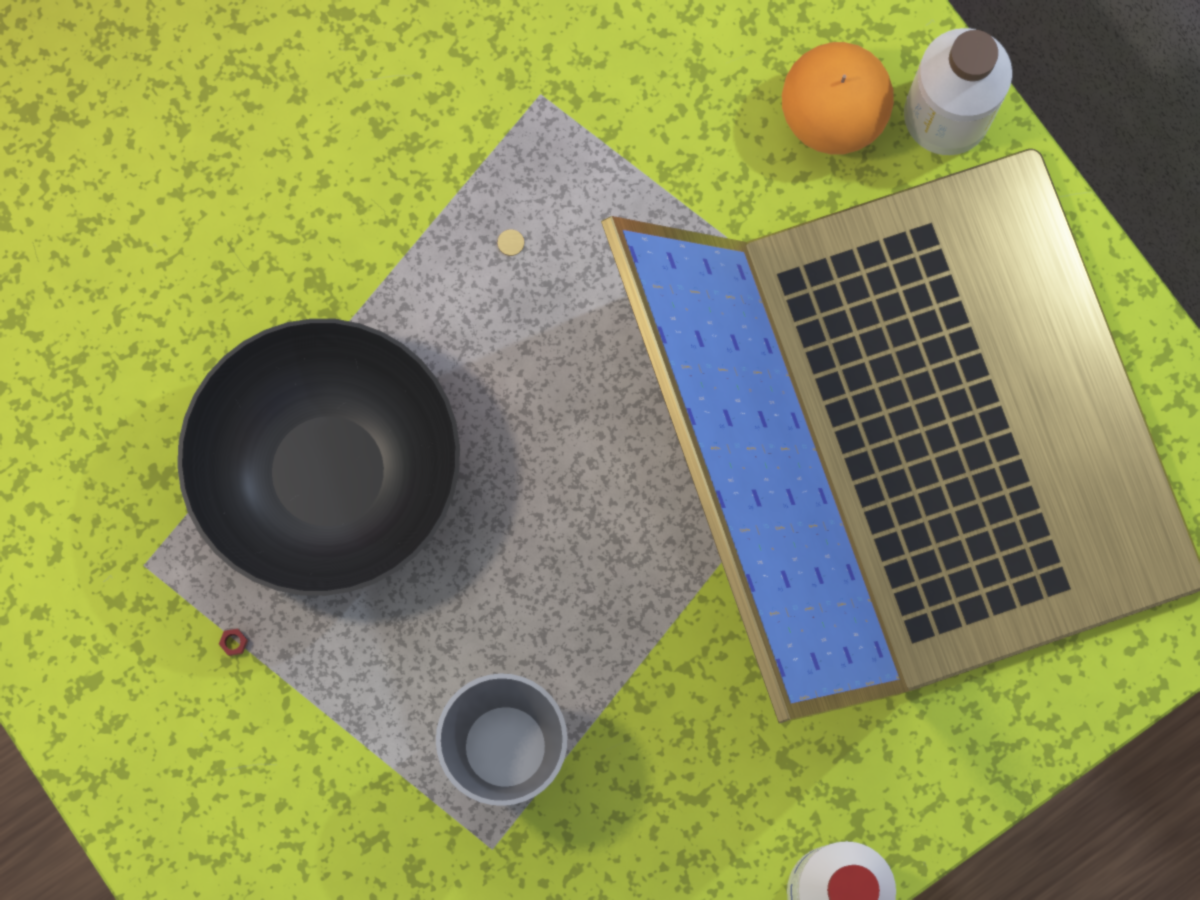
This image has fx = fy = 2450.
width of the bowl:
0.18 m
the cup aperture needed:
0.08 m
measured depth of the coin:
1.66 m
